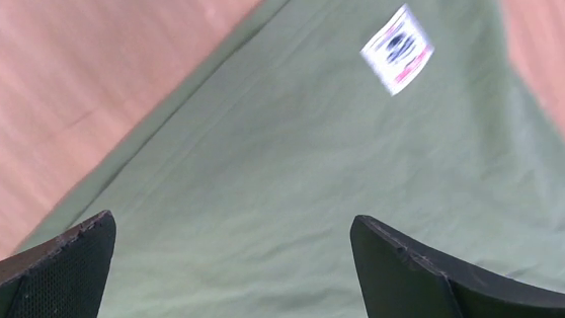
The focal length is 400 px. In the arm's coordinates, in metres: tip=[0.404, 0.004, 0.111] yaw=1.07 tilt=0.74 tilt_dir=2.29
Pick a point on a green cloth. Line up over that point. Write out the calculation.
Green cloth: at (231, 316)
Going straight down, the gripper lands at: (188, 177)
Gap right in the picture ≈ 0.026 m
Gap up in the picture ≈ -0.098 m
Picture right, in the arm's axes = (cos(yaw), sin(yaw)) = (cos(1.07), sin(1.07)) = (0.480, 0.877)
Picture up, in the arm's axes = (-sin(yaw), cos(yaw)) = (-0.877, 0.480)
Move = gap right · picture right + gap up · picture up = 0.026 · (0.480, 0.877) + (-0.098) · (-0.877, 0.480) = (0.098, -0.024) m
Target = tip + move = (0.404, 0.004) + (0.098, -0.024) = (0.502, -0.020) m
Length of the move = √(0.098² + (-0.024)²) = 0.101 m
Lined up before the move (within 0.02 m)? 0.101 ≥ 0.02, so no
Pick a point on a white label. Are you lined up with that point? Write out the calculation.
White label: at (398, 53)
Going straight down, the gripper lands at: (188, 177)
Gap right in the picture ≈ 0.141 m
Gap up in the picture ≈ 0.077 m
Picture right, in the arm's axes = (cos(yaw), sin(yaw)) = (cos(1.07), sin(1.07)) = (0.480, 0.877)
Picture up, in the arm's axes = (-sin(yaw), cos(yaw)) = (-0.877, 0.480)
Move = gap right · picture right + gap up · picture up = 0.141 · (0.480, 0.877) + 0.077 · (-0.877, 0.480) = (0.000, 0.161) m
Target = tip + move = (0.404, 0.004) + (0.000, 0.161) = (0.404, 0.165) m
Length of the move = √(0.000² + 0.161²) = 0.161 m
Lined up (within 0.02 m)? 0.161 ≥ 0.02, so no
